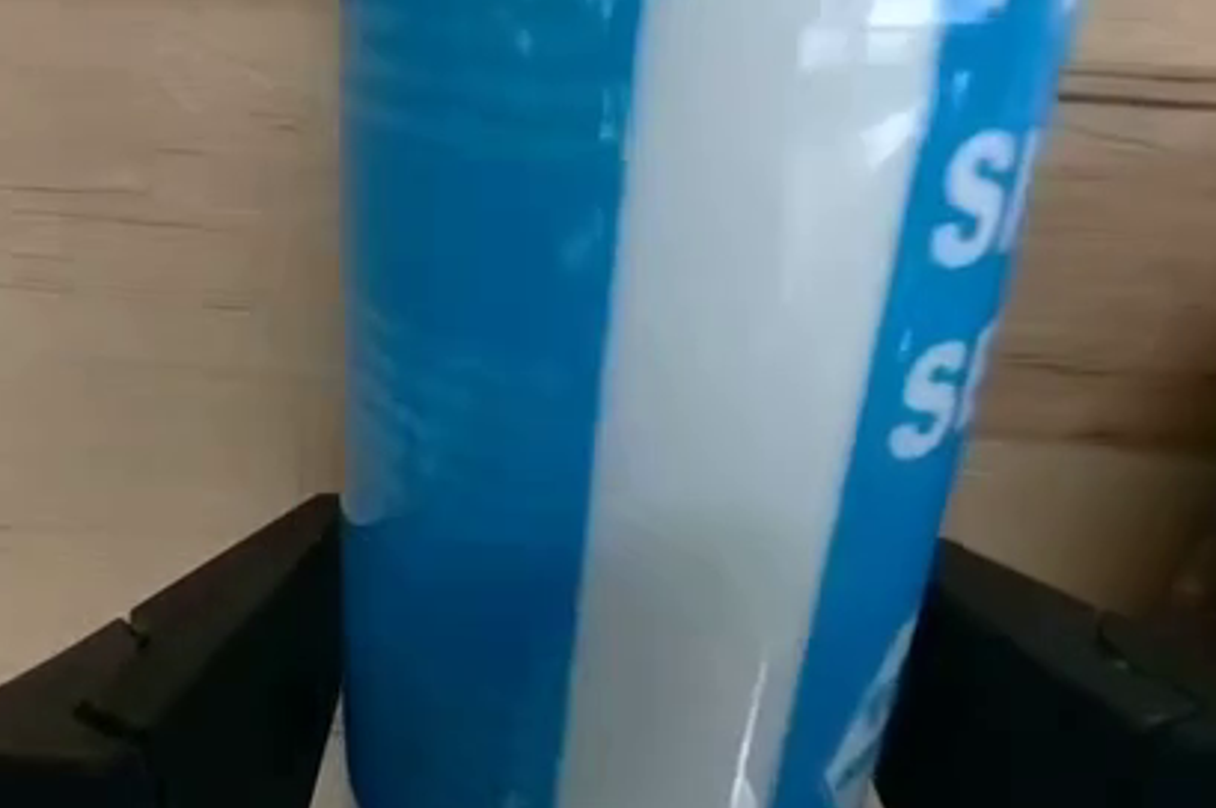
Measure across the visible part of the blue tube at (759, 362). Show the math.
Real span ≈ 4.6 cm
Opposite edges: (349, 362), (982, 362)
Span in pixels = 982 - 349 = 633 px
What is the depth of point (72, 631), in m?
0.107
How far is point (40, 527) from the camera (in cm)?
10.3
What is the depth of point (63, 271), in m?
0.092
